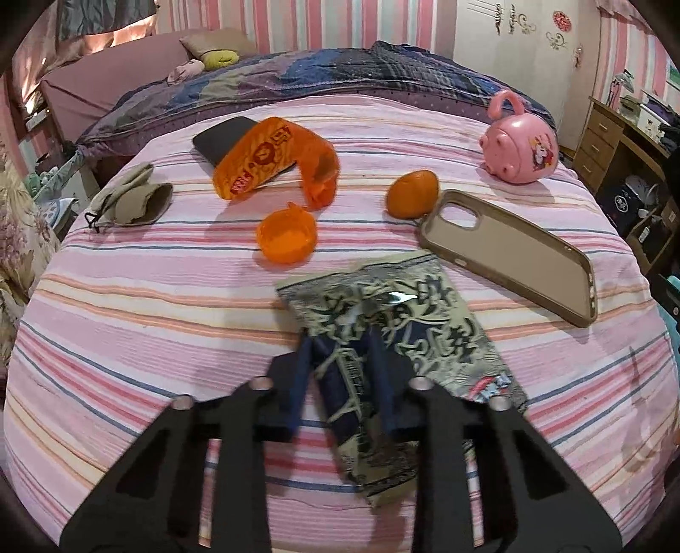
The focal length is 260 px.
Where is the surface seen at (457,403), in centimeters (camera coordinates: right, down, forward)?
(3.5, 3.9, 6.5)

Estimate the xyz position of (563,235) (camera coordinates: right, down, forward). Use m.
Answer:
(0.202, -0.031, 0.172)

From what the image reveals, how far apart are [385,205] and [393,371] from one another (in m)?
0.140

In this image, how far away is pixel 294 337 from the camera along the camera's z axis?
128mm

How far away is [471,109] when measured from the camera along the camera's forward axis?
61.9 centimetres

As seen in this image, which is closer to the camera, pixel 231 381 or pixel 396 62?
pixel 231 381

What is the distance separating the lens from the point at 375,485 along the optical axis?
7.7 cm

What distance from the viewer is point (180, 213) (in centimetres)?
19.5

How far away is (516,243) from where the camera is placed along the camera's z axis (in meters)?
0.167

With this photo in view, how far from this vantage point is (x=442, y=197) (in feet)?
0.625

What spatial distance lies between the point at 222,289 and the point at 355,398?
101mm

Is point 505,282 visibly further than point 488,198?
No

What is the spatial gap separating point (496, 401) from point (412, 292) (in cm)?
7.5

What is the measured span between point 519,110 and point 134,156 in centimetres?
123.8

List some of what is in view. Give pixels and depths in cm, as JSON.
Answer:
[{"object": "tan phone case", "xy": [510, 255], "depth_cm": 15.9}, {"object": "orange fruit", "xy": [412, 192], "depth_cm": 16.8}, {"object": "orange plastic wrapper", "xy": [271, 160], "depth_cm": 18.9}, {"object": "orange cap", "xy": [286, 234], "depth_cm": 16.9}, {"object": "pink striped bedcover", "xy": [148, 323], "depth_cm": 13.0}, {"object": "dark phone", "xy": [221, 138], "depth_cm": 25.5}]

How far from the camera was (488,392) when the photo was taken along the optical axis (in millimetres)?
98

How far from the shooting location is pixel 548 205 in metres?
0.201

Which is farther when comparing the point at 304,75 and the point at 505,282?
the point at 304,75
